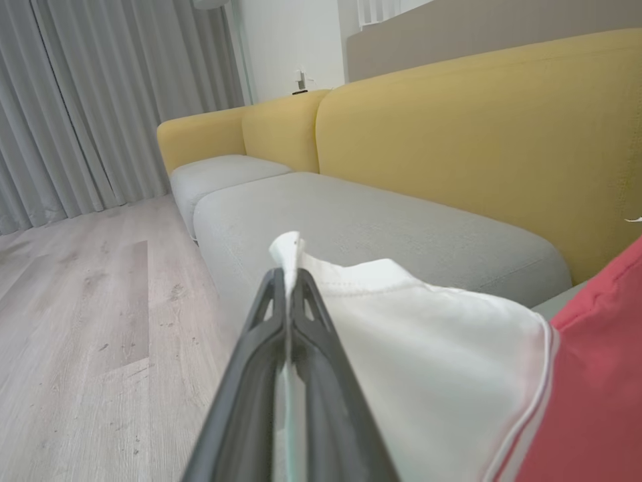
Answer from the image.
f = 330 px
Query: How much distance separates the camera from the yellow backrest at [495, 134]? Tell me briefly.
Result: About 73.8 cm.
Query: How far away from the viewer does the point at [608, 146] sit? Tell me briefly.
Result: Around 57.5 cm.
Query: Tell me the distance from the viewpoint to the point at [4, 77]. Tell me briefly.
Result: 231.1 cm from the camera.
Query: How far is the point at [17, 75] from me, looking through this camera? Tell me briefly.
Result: Approximately 234.2 cm.
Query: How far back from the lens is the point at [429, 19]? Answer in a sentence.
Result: It's about 118.3 cm away.
